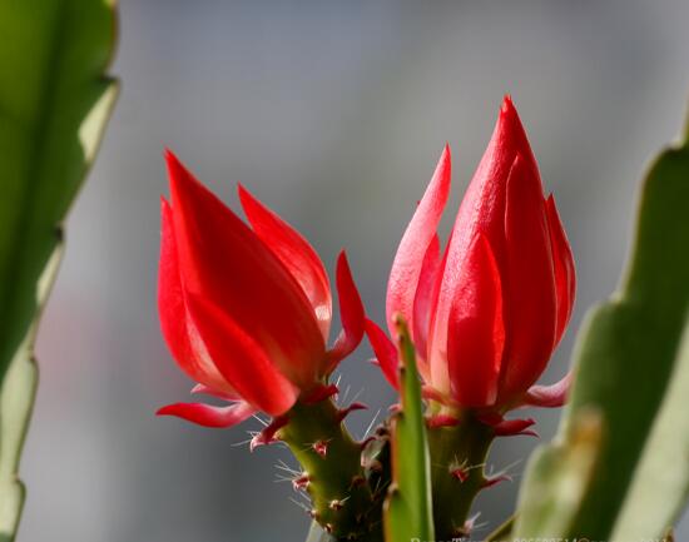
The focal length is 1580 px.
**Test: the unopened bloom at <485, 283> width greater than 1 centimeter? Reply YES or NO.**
YES.

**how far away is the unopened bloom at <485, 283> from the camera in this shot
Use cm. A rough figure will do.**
Its depth is about 23 centimeters.

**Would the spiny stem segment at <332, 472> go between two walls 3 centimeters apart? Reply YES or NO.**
YES.

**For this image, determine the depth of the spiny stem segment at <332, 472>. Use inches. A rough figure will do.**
Roughly 10 inches from the viewpoint.

